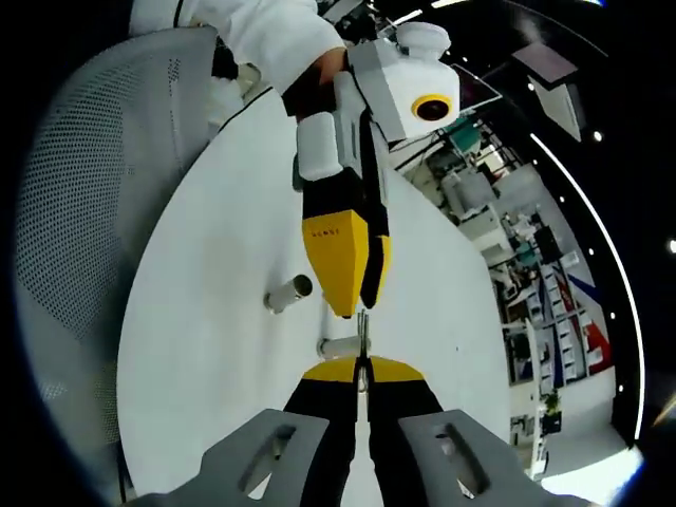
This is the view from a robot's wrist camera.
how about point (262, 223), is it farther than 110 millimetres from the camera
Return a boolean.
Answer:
true
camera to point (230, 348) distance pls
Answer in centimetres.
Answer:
17.4 centimetres
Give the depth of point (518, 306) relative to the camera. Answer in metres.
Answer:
3.945 metres
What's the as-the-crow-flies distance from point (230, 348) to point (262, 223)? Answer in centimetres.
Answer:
14.7 centimetres
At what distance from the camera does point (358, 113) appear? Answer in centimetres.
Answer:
11.3 centimetres
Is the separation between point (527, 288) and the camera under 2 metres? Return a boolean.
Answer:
false
